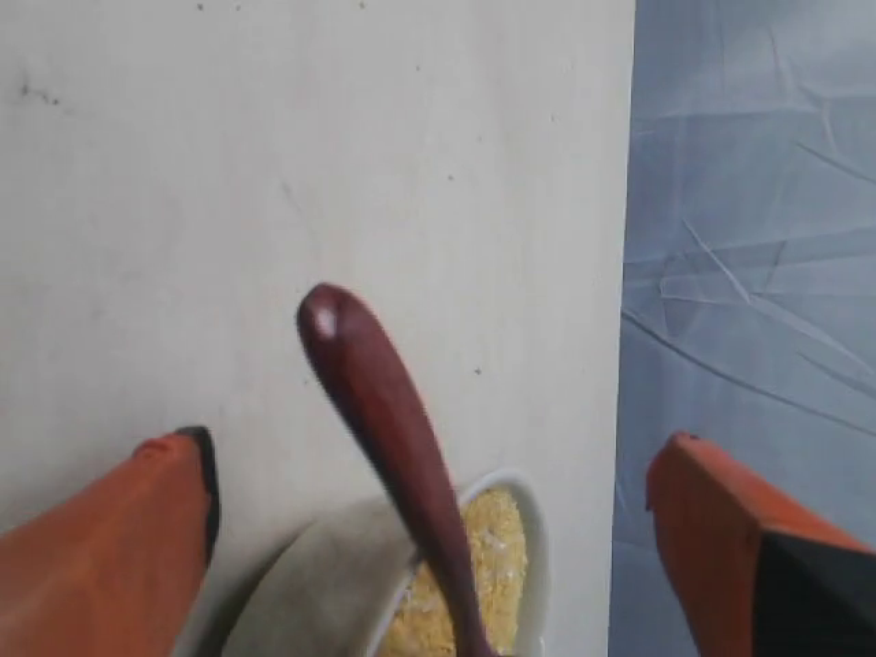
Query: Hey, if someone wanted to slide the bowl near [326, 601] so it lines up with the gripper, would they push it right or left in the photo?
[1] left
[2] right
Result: 2
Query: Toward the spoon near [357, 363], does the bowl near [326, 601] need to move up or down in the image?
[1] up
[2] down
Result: 1
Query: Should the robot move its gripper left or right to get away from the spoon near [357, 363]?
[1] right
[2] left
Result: 1
